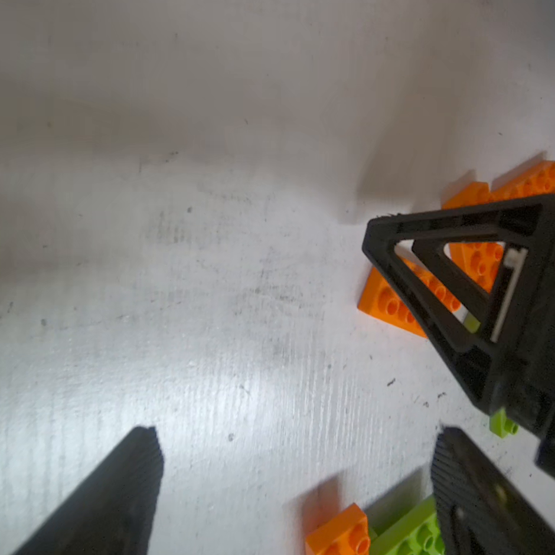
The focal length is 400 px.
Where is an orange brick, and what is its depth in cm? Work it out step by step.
Pixel: (337, 548)
Edge pixels: (305, 543), (370, 541)
Apparent size = √((370 − 305)² + (543 − 541)²) = 65 px
True size ≈ 3.3 cm
Distance from the camera = focal length × true size ÷ apparent size = 400 × 3.3 ÷ 65 = 20.3 cm
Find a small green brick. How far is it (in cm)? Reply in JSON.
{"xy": [408, 548], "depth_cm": 21.5}
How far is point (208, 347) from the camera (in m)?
0.16
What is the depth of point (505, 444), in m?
0.30
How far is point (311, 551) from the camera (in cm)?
18.4
